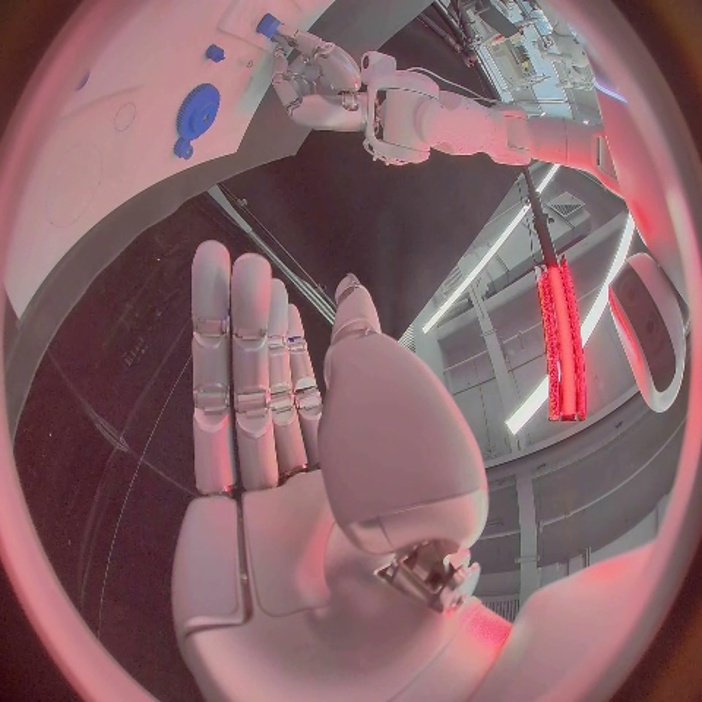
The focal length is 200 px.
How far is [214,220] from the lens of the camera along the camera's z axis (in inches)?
26.24

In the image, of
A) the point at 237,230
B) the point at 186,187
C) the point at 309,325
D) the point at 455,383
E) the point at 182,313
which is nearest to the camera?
the point at 186,187

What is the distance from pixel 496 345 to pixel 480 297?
0.733 metres

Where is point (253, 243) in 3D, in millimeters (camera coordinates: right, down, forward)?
(-409, -387, 791)

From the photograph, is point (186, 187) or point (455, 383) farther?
point (455, 383)

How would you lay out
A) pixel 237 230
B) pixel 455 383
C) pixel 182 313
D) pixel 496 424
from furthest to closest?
pixel 455 383, pixel 496 424, pixel 237 230, pixel 182 313

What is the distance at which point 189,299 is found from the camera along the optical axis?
0.579 m

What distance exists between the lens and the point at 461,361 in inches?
100.30

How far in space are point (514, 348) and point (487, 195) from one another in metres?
1.878

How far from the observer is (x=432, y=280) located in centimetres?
111.0

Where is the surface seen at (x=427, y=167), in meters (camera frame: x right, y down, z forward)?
(0.430, -0.751, 0.792)

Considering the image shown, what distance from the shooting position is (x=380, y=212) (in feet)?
2.966

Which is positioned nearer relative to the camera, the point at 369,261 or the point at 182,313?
the point at 182,313

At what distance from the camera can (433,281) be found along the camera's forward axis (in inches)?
43.88

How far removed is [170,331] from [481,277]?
354.2cm

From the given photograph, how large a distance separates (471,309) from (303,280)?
260.7cm

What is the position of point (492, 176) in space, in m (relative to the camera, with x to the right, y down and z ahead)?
(0.891, -0.837, 0.805)

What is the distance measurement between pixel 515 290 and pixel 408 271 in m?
2.361

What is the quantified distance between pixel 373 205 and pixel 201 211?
2.635 ft

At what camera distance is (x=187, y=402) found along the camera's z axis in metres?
0.551

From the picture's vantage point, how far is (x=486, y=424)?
6.497 ft

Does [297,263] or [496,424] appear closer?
[297,263]

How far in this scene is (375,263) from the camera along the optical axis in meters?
1.041
